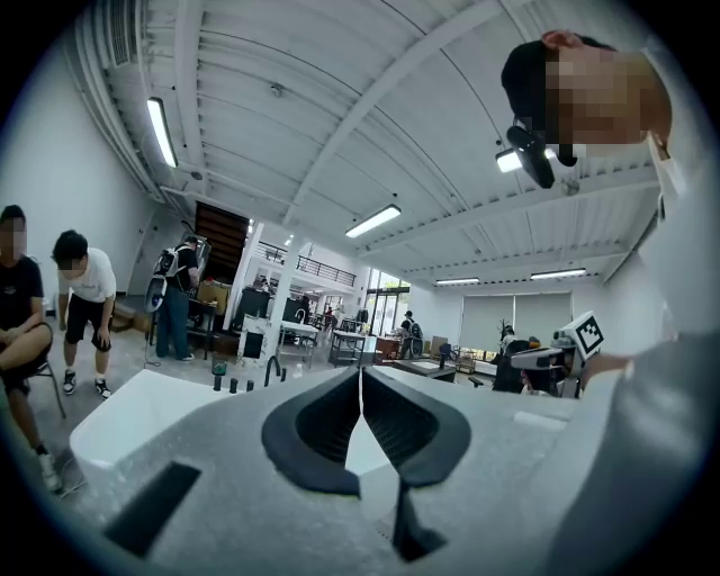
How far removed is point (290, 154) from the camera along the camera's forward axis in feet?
5.54

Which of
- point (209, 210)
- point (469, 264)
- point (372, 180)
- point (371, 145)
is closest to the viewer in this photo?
point (371, 145)

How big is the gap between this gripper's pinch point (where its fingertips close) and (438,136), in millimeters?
1942

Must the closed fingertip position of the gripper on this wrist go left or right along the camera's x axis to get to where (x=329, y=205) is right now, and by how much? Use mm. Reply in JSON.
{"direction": "left", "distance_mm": 516}

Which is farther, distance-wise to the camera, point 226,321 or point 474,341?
point 474,341

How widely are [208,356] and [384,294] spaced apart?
459.8 cm

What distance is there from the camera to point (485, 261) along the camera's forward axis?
3326mm

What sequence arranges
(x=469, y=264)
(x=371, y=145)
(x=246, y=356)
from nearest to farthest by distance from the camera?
(x=371, y=145) < (x=246, y=356) < (x=469, y=264)

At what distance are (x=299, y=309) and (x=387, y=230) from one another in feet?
7.81

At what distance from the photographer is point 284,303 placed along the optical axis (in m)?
3.11

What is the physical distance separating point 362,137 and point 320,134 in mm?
449

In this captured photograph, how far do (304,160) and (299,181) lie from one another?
43.2 centimetres

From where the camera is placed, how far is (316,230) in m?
3.58

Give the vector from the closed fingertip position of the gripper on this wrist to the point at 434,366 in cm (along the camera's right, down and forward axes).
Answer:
(94.8, 99.9, 182.3)

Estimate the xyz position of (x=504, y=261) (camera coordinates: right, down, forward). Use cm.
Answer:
(311.4, -47.7, 298.7)

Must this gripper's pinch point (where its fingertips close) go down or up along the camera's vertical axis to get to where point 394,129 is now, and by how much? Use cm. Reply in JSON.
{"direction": "up", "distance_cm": 149.8}

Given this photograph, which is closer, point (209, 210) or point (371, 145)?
point (371, 145)

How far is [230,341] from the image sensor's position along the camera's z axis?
2.50m

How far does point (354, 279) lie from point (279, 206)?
3.24 metres

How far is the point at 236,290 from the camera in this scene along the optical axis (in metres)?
2.91

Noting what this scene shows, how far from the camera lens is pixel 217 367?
177.0 cm

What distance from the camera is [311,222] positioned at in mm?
3268

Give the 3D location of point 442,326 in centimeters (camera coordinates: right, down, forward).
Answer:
(282.7, 147.3, 535.5)

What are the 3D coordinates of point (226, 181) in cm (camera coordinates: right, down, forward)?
(-225.3, -173.4, 218.0)

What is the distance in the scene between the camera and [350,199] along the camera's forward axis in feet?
7.94

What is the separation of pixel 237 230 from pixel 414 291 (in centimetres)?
574.1

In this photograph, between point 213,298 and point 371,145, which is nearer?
point 371,145
